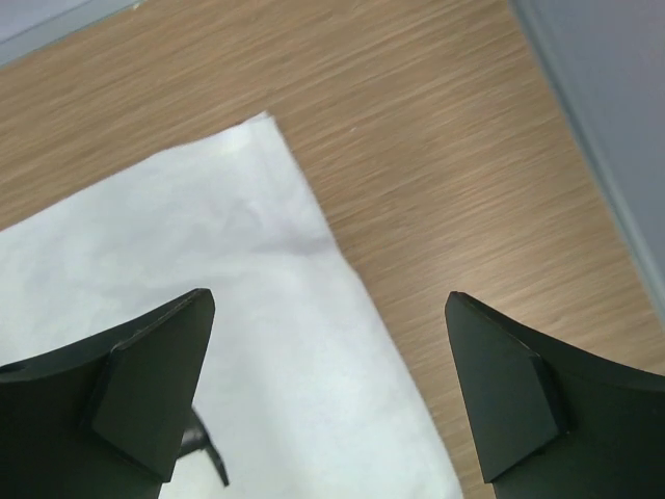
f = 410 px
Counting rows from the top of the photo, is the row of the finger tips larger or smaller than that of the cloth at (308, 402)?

The row number is smaller for the finger tips.

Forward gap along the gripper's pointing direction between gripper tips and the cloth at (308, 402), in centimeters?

About 5.2 centimeters, forward only.

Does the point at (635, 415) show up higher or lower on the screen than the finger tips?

The point at (635, 415) is lower in the photo.

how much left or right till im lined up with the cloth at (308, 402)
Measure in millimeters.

22 millimeters to the left, roughly.

